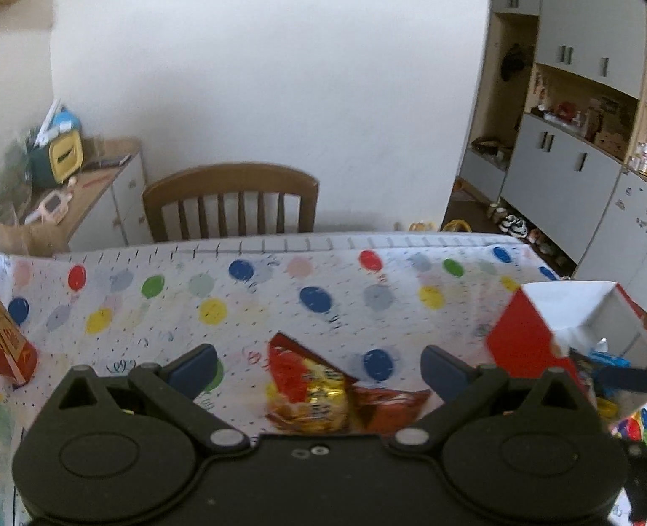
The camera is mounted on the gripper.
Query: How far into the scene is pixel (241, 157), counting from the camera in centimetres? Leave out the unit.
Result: 105.8
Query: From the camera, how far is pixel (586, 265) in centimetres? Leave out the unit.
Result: 156.2
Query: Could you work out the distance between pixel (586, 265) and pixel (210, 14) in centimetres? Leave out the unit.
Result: 243.0
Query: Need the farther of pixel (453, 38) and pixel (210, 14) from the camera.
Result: pixel (453, 38)
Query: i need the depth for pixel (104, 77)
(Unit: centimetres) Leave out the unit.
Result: 72.9
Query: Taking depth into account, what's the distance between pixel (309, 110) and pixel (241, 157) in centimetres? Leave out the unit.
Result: 29.3
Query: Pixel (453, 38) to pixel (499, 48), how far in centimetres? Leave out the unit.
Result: 203.4
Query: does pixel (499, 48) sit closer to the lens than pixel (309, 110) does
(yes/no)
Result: no
